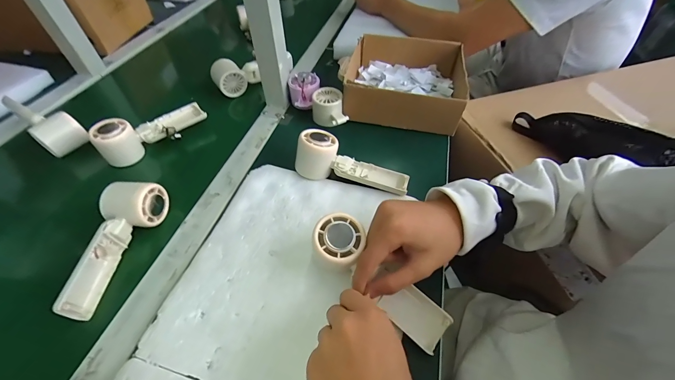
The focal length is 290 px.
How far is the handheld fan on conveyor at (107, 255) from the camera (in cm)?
35.4
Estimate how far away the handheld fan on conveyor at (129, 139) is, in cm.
48.5
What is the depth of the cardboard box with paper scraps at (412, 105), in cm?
54.9
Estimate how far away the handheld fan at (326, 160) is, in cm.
43.3
